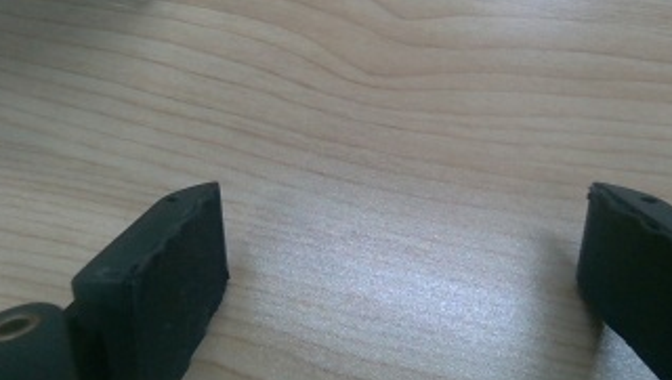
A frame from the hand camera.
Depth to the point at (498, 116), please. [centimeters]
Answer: 12.3 cm
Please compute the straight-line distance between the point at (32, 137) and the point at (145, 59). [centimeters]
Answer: 3.7 cm
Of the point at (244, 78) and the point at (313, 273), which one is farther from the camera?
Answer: the point at (244, 78)
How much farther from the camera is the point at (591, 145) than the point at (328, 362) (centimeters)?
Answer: 2.0 cm
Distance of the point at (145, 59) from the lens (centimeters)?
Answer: 13.8 cm
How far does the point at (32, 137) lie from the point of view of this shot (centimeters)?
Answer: 12.8 cm
